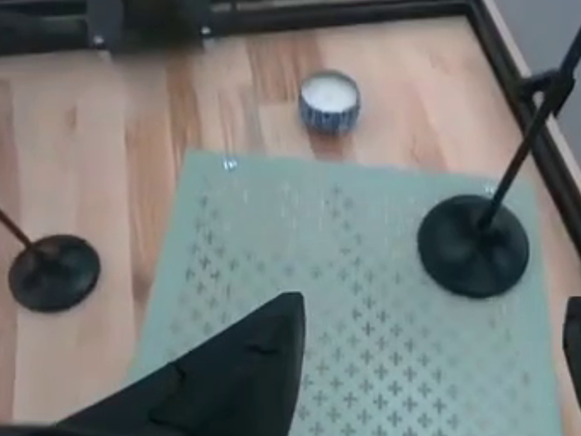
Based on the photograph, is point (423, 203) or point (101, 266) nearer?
point (423, 203)

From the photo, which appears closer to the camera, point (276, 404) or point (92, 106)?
point (276, 404)

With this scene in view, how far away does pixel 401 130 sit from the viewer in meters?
0.571

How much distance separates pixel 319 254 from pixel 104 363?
0.225m

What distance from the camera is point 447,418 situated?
281 mm

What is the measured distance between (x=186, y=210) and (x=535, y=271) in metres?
0.217

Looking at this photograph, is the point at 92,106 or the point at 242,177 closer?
the point at 242,177

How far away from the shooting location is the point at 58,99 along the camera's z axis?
1.963ft

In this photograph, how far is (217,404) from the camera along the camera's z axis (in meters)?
0.067

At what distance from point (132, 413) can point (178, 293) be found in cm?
26.1

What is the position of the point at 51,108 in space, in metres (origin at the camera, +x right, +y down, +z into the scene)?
(-0.231, -0.109, 0.592)

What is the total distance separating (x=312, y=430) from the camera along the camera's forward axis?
11.13 inches

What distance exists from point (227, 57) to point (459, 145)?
0.891 feet

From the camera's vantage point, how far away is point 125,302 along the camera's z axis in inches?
19.12

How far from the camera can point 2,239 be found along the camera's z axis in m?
0.519

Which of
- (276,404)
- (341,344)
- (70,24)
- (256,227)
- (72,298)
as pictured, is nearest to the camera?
(276,404)

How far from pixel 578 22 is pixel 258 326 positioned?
2331mm

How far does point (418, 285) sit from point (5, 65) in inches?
20.12

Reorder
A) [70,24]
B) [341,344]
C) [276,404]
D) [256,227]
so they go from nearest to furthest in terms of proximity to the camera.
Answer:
[276,404] → [341,344] → [256,227] → [70,24]

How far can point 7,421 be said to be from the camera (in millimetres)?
441

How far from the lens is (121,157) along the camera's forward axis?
56.1 cm

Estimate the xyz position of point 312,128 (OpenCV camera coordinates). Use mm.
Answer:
(25, -92, 574)

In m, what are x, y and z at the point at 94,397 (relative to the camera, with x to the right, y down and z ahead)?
(-0.146, 0.137, 0.447)
